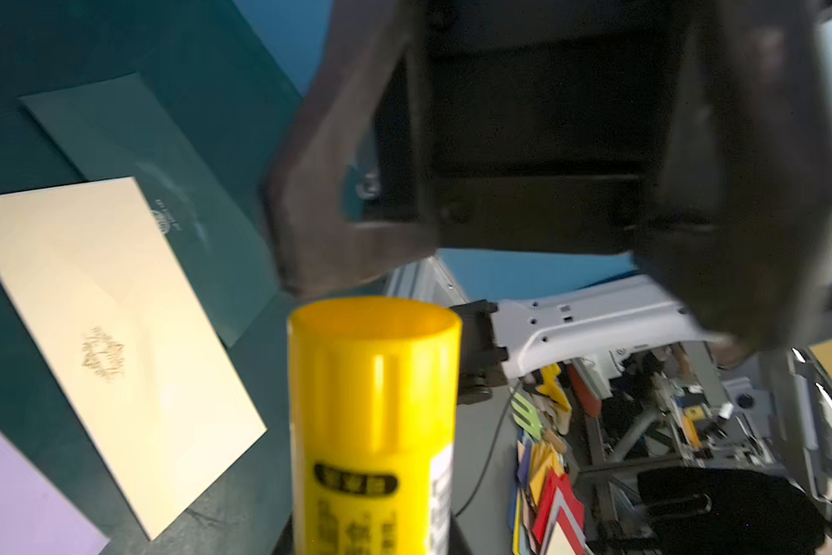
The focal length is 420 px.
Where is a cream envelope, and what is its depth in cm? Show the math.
Location: (77, 250)
Opposite edges: (43, 189), (210, 483)
Apparent size = √((210 − 43)² + (483 − 189)²) = 338 px
Physical size ≈ 21.8 cm
Depth = focal length × physical size / apparent size = 420 × 21.8 / 338 = 27.1 cm
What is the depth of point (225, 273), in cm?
36.7
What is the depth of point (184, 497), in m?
0.28
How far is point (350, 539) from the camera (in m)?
0.06
